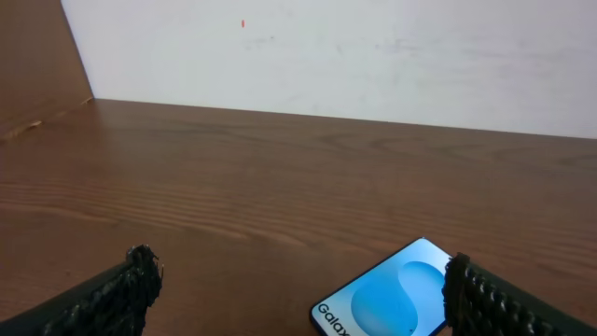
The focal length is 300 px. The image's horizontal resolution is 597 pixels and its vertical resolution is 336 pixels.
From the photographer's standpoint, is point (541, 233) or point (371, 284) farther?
point (541, 233)

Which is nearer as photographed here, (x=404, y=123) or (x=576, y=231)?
(x=576, y=231)

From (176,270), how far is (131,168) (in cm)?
21.6

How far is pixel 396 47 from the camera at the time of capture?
0.527 meters

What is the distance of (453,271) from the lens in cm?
8.9

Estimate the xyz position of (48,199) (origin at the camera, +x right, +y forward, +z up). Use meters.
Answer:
(-0.318, 0.378, -0.039)

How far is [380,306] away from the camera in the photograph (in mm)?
262

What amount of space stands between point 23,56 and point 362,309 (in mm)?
654

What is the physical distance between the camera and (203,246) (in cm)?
32.1

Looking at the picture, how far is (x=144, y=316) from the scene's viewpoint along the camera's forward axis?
8.9cm

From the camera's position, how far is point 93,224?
0.343 m

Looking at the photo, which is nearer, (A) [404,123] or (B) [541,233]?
(B) [541,233]

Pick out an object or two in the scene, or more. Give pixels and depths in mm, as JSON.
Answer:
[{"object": "pale wall", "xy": [336, 56], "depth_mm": 547}]

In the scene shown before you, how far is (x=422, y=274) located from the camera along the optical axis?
292mm

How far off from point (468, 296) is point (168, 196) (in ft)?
1.232

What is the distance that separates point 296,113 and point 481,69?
1.131 ft

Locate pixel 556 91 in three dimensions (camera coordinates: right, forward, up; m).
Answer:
(0.454, 0.533, 0.138)

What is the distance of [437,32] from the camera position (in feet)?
1.663
